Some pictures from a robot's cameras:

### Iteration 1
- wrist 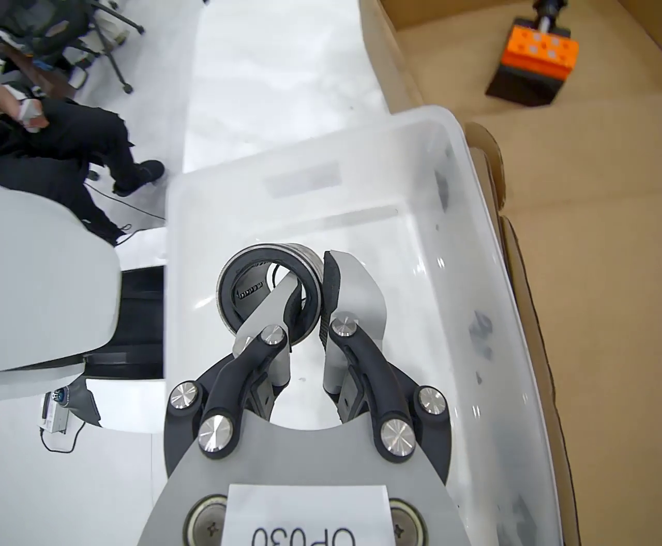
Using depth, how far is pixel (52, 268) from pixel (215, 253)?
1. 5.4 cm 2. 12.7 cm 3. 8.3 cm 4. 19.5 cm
4. 19.5 cm
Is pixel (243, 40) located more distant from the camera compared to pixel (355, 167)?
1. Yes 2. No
1. Yes
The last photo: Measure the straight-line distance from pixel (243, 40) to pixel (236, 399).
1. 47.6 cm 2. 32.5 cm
1. 47.6 cm
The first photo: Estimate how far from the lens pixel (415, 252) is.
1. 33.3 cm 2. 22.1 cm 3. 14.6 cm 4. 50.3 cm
2. 22.1 cm

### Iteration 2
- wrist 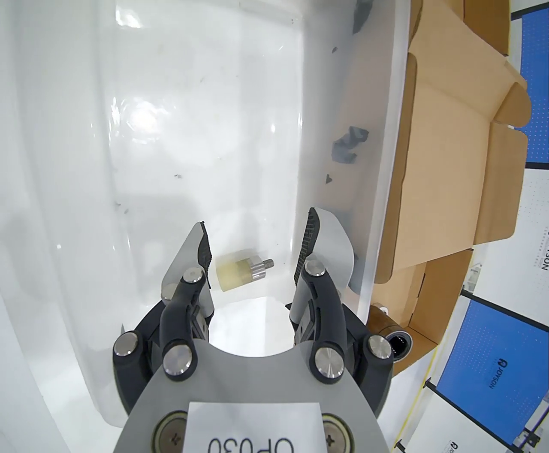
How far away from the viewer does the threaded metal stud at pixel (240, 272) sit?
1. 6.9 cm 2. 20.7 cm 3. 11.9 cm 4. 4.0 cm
2. 20.7 cm
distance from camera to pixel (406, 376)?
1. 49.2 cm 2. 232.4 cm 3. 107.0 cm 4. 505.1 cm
2. 232.4 cm
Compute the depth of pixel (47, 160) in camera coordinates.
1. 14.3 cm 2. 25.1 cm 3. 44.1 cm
1. 14.3 cm
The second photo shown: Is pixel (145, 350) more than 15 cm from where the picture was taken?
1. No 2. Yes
1. No

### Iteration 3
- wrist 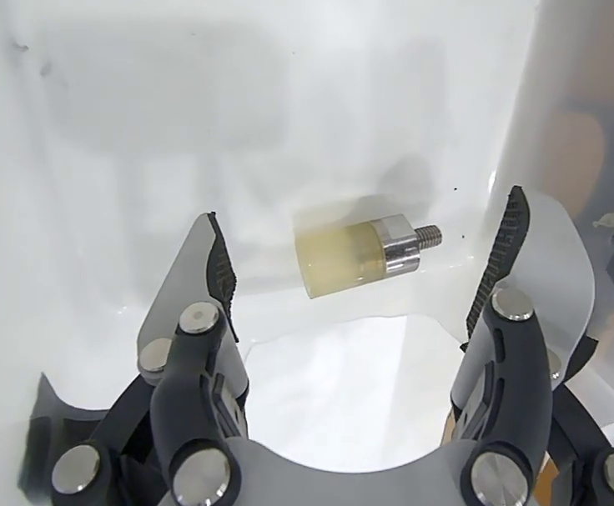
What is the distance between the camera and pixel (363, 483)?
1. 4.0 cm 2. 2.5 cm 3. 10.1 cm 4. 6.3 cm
4. 6.3 cm
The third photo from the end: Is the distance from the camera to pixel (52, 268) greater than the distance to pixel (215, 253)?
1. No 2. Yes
2. Yes
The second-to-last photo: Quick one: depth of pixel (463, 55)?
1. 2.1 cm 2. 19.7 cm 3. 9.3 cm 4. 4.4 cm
2. 19.7 cm
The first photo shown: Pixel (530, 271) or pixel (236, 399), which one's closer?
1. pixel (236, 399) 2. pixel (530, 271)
1. pixel (236, 399)
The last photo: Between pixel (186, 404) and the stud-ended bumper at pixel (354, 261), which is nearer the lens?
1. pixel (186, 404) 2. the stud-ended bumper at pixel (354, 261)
1. pixel (186, 404)
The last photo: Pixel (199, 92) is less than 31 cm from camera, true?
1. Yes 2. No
1. Yes
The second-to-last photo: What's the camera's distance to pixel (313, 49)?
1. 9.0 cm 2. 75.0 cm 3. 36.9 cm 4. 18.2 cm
4. 18.2 cm
